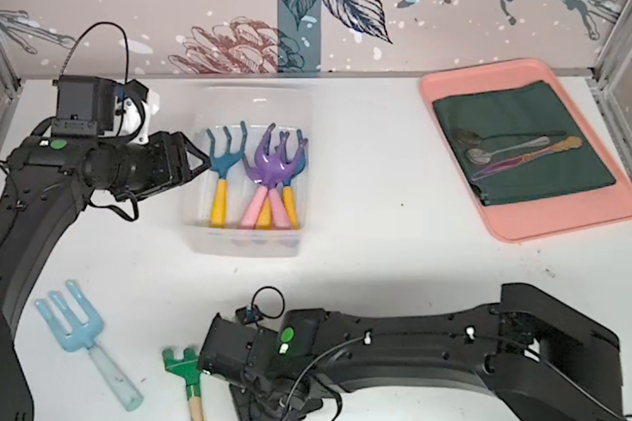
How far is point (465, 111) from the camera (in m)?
1.17
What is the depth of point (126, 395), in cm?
83.8
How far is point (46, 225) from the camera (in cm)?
55.3
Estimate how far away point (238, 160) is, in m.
1.06
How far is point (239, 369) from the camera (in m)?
0.64
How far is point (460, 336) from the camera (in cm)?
50.8
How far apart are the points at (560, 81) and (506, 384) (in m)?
0.90
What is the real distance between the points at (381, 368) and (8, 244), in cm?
33.1
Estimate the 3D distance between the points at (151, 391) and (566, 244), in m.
0.68
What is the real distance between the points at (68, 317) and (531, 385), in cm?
68.7
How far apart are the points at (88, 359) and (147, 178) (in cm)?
30.5
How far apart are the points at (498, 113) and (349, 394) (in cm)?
72.2
